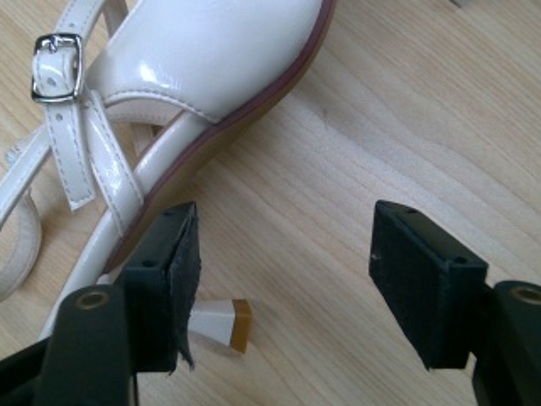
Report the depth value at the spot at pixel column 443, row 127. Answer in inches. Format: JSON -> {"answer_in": 6.6}
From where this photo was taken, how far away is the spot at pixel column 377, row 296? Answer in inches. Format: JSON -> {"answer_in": 6.1}
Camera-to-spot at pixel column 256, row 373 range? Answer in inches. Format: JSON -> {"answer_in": 5.8}
